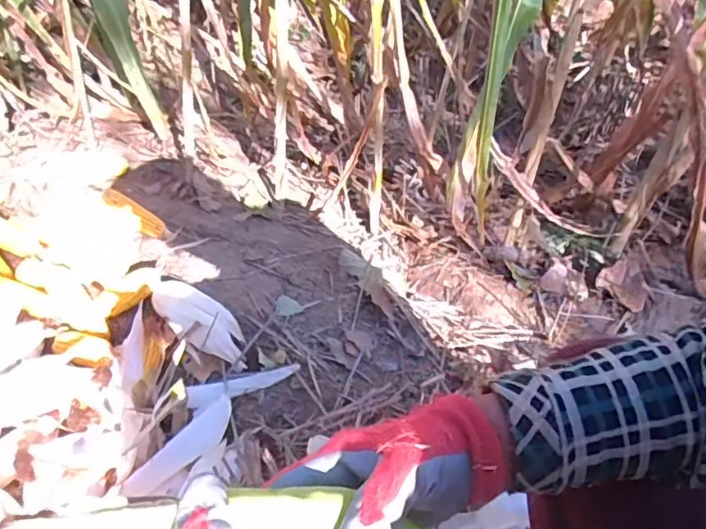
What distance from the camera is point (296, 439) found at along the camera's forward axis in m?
0.806

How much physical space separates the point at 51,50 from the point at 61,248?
0.725m

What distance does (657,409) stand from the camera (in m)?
0.370

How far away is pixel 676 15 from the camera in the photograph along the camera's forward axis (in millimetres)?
887

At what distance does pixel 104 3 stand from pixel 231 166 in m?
0.443

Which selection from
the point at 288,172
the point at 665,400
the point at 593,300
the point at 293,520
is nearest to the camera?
the point at 293,520

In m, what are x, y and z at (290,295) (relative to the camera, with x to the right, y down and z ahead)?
(-0.113, 0.055, 1.034)

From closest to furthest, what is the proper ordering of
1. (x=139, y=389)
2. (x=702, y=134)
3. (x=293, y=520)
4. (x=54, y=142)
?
(x=293, y=520) → (x=139, y=389) → (x=702, y=134) → (x=54, y=142)

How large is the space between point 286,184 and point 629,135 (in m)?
0.703

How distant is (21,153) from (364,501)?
1.472 meters

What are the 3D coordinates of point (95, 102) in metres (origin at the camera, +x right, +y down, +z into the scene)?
(-0.726, -0.456, 1.621)

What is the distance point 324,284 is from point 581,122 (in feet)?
3.084

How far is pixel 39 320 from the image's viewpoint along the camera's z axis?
0.963m

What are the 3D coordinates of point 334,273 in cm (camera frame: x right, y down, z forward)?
(-3.5, 1.6, 110.0)

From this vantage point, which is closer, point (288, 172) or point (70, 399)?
point (70, 399)

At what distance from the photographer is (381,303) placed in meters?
1.012

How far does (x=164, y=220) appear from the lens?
116.9 cm

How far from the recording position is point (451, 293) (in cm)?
106.1

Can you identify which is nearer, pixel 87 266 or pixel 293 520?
pixel 293 520

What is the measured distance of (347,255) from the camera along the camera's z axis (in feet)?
3.664

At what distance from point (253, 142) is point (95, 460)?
95.6cm

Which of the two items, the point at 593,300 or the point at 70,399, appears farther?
the point at 593,300

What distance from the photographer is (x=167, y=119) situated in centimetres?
158.3
